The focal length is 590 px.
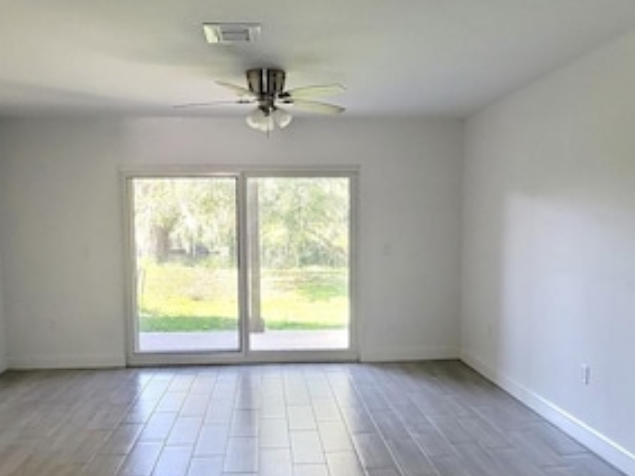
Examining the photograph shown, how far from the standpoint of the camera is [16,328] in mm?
5760

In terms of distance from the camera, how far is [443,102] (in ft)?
17.1

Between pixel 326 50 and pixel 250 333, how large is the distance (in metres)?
3.25

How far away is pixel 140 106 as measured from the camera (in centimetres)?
522

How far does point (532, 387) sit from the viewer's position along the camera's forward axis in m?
4.44

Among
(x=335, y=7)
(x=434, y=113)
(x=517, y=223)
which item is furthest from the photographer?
(x=434, y=113)

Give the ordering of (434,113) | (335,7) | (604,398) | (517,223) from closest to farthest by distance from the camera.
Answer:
(335,7) → (604,398) → (517,223) → (434,113)

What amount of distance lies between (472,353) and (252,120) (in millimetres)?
3197

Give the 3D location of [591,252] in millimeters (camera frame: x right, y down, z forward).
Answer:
(1695, 108, 3707)

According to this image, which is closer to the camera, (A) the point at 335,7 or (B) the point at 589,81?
(A) the point at 335,7

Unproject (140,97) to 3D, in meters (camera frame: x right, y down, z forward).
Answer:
(-1.42, -1.09, 4.84)

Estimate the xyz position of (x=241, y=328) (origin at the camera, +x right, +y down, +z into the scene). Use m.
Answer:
(-0.78, 0.95, 5.97)

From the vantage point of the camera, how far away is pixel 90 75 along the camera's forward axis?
13.4ft

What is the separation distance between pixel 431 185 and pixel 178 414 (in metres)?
3.34

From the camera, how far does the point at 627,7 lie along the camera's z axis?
2.97 metres

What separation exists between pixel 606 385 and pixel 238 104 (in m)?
3.47

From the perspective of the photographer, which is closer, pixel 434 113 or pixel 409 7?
pixel 409 7

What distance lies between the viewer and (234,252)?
5955mm

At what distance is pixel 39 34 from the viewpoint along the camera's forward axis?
10.6 feet

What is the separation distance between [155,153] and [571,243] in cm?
383

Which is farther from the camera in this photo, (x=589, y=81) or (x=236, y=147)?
(x=236, y=147)

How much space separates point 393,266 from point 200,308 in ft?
6.60

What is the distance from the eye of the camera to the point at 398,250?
6.03 m
